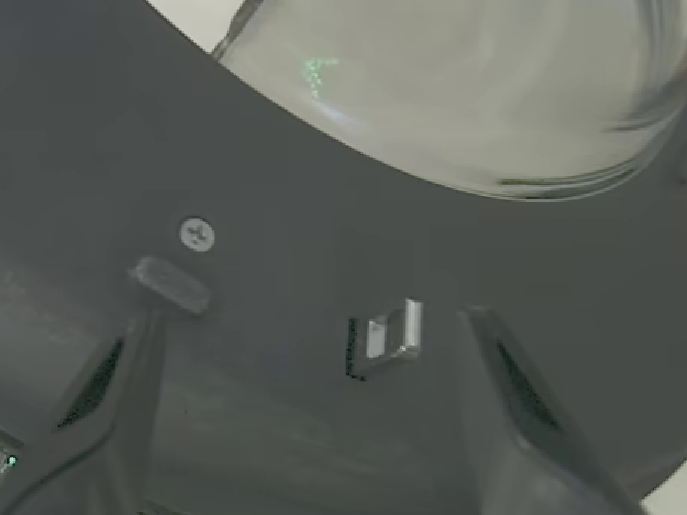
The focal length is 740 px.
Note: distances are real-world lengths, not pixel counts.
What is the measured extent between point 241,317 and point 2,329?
40 mm

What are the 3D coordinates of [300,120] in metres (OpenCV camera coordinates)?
(-0.009, -0.029, 0.157)

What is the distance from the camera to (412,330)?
0.147m

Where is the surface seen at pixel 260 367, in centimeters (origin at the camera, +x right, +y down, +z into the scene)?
(-1.4, 2.0, 13.3)

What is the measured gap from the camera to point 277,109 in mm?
154

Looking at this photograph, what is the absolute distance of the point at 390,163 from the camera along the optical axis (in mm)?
170

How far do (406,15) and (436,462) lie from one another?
3.87 inches

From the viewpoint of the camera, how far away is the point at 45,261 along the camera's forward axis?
12.1 cm

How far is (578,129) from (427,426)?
0.093m

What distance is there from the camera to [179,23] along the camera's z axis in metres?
0.152

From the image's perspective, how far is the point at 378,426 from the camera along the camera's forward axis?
0.139 meters

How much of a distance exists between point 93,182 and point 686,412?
15.0cm

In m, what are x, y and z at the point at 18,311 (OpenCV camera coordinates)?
(-0.052, 0.009, 0.117)

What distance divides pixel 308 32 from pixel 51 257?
0.252ft

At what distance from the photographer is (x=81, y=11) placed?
0.452 feet

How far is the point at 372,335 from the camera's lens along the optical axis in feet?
0.477

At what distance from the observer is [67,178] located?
0.415 ft
